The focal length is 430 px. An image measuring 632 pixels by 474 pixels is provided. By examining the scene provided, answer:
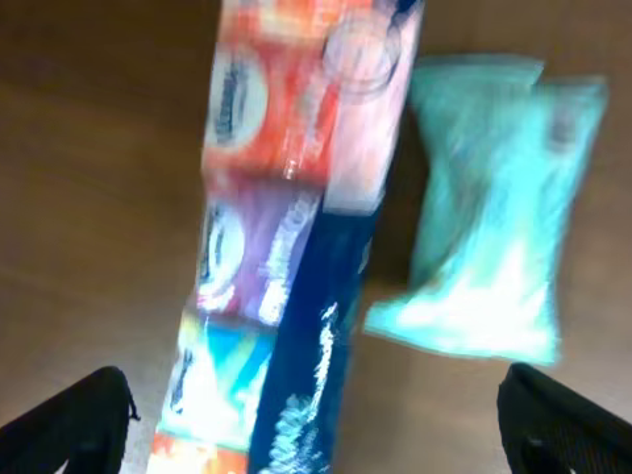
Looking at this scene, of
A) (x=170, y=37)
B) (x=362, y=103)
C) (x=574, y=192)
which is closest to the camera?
(x=362, y=103)

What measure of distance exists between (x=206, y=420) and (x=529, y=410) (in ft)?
0.39

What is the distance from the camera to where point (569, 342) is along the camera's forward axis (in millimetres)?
202

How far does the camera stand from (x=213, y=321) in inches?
6.17

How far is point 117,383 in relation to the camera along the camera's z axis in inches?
3.41

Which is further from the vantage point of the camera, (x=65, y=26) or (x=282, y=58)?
(x=65, y=26)

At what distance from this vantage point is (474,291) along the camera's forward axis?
17.6 centimetres

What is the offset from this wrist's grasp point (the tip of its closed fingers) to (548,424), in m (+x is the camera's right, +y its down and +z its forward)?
(0.041, 0.000, -0.020)

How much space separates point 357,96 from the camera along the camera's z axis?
150 millimetres

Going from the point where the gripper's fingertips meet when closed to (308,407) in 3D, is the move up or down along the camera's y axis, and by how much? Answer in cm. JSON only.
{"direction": "down", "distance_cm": 2.9}

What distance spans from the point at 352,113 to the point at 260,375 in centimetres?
10.0

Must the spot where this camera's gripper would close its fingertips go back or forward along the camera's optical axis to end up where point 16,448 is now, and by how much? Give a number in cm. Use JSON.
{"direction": "back", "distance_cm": 3.5}

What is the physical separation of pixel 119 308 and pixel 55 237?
0.05 meters

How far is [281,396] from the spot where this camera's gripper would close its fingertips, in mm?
67

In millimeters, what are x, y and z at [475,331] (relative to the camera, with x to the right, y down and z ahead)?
(69, 41, 183)

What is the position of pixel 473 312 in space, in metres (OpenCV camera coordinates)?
(0.066, 0.032, 0.178)

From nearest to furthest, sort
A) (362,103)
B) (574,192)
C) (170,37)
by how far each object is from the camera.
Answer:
(362,103), (574,192), (170,37)

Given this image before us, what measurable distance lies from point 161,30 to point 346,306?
6.90 inches

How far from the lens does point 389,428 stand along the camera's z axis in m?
0.22

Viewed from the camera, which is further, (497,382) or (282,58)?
(497,382)

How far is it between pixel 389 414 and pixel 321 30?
0.18m

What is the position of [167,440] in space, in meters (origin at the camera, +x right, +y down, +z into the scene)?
(-0.057, 0.078, 0.164)

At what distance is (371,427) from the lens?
0.712ft

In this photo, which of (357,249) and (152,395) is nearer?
(357,249)

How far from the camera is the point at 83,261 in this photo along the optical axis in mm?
236

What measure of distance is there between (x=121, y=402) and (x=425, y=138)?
167 millimetres

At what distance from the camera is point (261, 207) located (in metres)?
0.15
